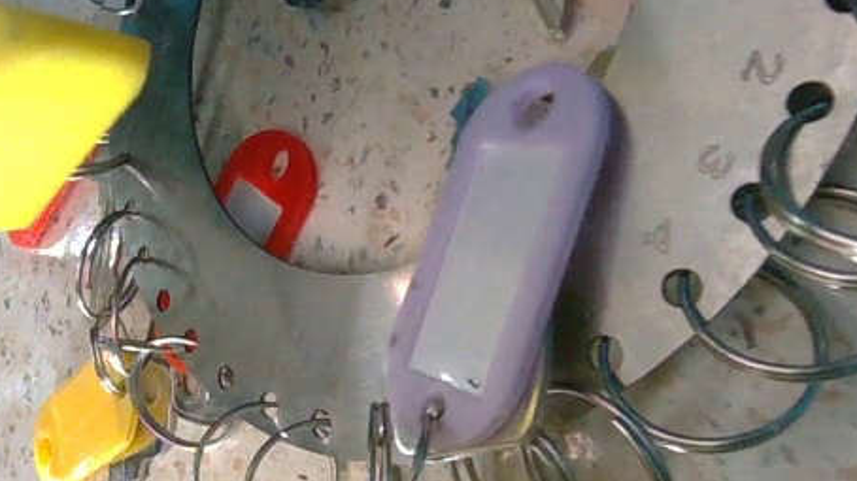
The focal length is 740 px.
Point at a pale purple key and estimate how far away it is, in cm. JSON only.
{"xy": [489, 268], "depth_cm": 9.0}
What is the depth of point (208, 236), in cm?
13.9
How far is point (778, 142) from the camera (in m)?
0.08
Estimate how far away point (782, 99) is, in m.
0.08
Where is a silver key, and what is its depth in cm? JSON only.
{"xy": [129, 472], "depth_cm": 15.3}
